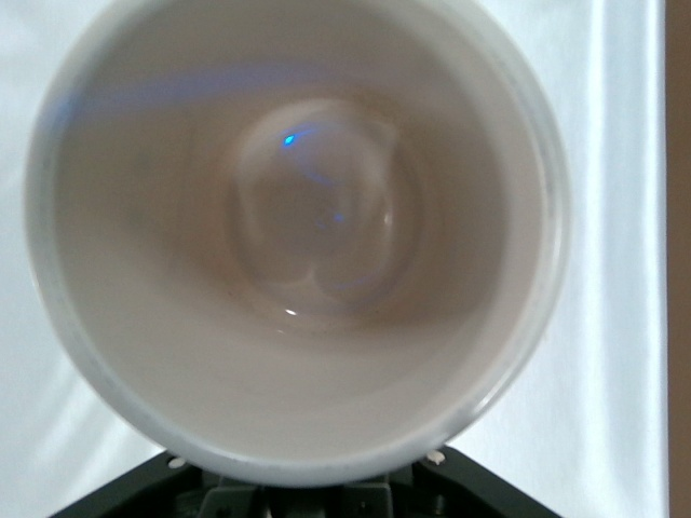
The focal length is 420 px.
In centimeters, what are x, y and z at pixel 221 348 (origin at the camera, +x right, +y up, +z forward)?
(-3.4, -2.3, 11.2)

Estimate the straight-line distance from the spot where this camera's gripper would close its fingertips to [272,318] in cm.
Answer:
4.5

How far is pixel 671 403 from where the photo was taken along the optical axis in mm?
276

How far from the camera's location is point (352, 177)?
14.7cm

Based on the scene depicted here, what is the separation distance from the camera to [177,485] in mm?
102

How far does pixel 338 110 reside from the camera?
138mm

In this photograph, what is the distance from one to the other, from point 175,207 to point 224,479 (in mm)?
72

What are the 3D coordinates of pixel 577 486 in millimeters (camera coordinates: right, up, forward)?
(148, -146, 267)

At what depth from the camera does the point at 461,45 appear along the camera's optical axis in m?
0.181

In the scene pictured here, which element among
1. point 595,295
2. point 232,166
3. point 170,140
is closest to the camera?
point 170,140

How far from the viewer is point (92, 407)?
244mm

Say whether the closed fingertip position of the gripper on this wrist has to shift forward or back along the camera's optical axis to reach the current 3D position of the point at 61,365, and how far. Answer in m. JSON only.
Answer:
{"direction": "forward", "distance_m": 0.079}

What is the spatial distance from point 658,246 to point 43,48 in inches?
16.17

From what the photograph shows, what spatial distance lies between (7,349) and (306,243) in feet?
0.698

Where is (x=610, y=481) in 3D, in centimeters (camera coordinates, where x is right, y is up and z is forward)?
(17.0, -14.4, 26.9)

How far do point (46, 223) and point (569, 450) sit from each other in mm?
305

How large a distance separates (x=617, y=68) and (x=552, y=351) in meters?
0.197

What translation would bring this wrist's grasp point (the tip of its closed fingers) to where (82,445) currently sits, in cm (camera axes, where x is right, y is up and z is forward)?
(-14.5, -4.8, 7.9)

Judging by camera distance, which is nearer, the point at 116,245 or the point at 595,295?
the point at 116,245

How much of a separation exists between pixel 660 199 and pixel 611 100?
74 millimetres

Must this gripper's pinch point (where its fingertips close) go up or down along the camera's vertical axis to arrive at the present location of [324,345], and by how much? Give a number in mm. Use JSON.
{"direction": "up", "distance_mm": 32}

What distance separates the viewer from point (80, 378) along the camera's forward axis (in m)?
0.244

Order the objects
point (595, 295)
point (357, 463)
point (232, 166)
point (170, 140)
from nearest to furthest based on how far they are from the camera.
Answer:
1. point (357, 463)
2. point (170, 140)
3. point (232, 166)
4. point (595, 295)

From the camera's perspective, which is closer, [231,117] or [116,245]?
[116,245]

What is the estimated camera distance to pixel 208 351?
0.105 metres

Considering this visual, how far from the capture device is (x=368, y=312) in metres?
0.152
